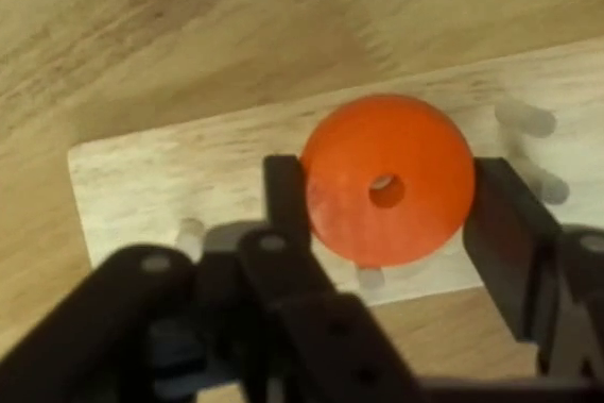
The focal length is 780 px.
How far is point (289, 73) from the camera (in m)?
0.199
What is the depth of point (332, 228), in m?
0.162
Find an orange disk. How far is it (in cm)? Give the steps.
Pixel: (390, 139)
Edges: (377, 94), (403, 264)
Span in pixels = √((403 - 377)² + (264 - 94)²) = 172 px
Actual span ≈ 3.6 cm
Distance from the camera = focal length · actual span / span in pixels = 780 · 3.6 / 172 = 16.3 cm
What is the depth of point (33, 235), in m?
0.208
